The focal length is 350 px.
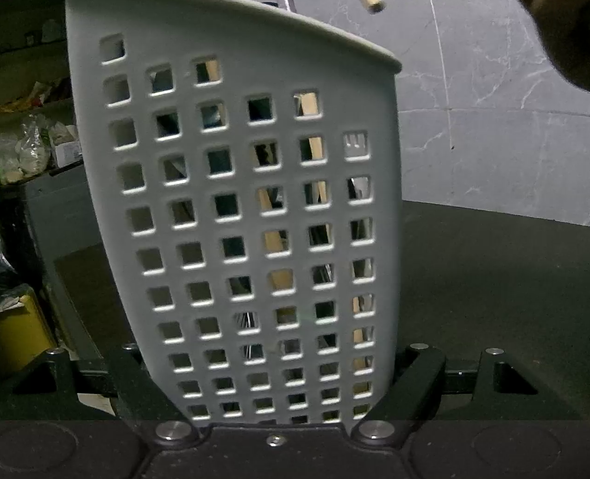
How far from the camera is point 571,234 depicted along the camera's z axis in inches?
12.67

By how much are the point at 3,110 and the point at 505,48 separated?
2141 mm

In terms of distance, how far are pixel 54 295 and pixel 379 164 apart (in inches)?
49.40

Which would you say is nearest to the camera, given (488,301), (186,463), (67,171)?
(186,463)

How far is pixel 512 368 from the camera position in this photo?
76mm

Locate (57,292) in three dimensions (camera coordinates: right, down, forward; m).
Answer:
(-0.792, 0.176, 0.952)

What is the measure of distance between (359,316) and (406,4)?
0.536 meters

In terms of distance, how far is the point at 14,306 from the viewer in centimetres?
112.0

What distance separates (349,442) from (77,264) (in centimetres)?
47.3

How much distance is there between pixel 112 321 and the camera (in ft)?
0.843

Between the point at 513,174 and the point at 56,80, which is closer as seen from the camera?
the point at 513,174

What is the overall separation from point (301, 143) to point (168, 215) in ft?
0.105

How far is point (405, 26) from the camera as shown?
1.457ft

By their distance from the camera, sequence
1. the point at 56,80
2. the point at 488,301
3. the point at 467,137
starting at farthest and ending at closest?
the point at 56,80, the point at 467,137, the point at 488,301

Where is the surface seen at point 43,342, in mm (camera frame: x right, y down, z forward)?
(-1140, 468, 1226)

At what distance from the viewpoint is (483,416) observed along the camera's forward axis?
58mm

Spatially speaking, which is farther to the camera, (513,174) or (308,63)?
(513,174)

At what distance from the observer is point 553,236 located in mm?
326

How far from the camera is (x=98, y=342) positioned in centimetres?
22.5

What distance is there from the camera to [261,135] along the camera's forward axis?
6.7 centimetres

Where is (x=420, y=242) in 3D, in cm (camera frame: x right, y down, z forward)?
(13.7, 0.3, 36.3)

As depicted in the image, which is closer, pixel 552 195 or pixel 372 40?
pixel 552 195

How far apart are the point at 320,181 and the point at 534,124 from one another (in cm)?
45.6
